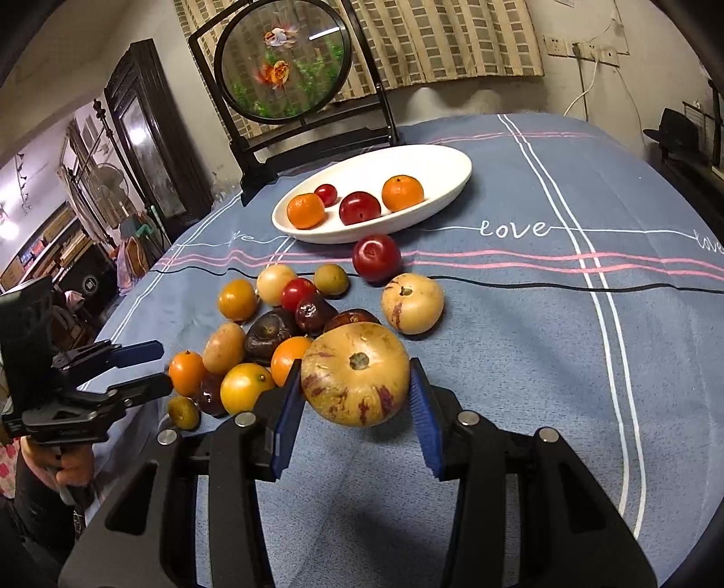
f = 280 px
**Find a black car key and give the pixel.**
not in the image

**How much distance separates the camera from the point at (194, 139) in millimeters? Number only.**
1278

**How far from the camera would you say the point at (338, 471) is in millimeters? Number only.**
124

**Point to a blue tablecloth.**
(588, 362)

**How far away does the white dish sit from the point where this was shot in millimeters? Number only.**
323

